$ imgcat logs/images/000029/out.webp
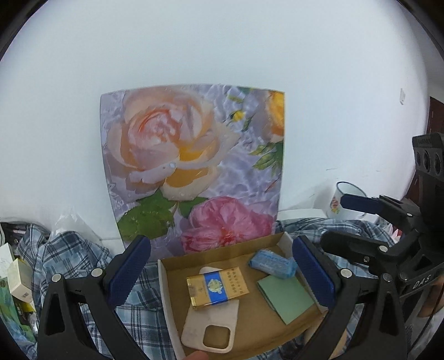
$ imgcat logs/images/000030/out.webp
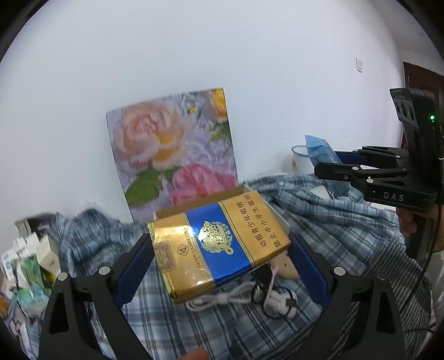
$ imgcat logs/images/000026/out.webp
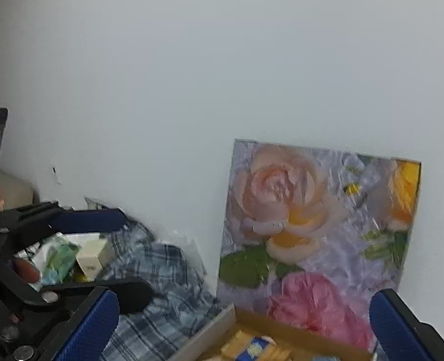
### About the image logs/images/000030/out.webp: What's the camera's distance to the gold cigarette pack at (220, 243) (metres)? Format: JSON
{"result_m": 0.099}

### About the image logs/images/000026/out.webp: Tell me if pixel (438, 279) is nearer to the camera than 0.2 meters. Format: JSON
{"result": false}

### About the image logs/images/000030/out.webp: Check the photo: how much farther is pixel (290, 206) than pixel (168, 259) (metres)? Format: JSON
{"result_m": 0.297}

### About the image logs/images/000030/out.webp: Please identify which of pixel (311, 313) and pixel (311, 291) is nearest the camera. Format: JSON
{"result": "pixel (311, 291)"}

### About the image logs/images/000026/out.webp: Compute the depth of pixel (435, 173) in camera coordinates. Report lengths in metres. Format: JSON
{"result_m": 0.323}

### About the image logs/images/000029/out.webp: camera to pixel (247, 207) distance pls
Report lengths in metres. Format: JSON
{"result_m": 0.291}

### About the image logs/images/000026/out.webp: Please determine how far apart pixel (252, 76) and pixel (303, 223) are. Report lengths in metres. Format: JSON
{"result_m": 0.246}

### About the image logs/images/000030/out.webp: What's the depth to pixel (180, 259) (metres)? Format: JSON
{"result_m": 0.090}

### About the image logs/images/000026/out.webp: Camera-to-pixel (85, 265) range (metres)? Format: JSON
{"result_m": 0.540}

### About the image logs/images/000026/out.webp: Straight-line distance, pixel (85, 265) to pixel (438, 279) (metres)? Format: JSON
{"result_m": 0.628}

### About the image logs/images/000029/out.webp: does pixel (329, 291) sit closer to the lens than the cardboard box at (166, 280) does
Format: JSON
{"result": true}

